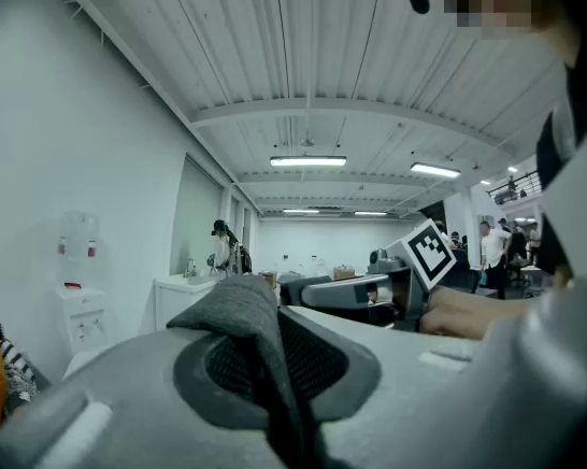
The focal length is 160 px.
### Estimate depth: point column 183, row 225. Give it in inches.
Roughly 80.6 in.

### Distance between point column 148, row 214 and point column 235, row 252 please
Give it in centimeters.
106.7 cm

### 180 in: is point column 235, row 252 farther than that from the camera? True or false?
False

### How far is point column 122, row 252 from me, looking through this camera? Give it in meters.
About 0.949 m from the camera.

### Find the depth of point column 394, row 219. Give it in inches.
The depth is 205.5 in.

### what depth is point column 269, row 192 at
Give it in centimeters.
Somewhere near 433.2 cm.

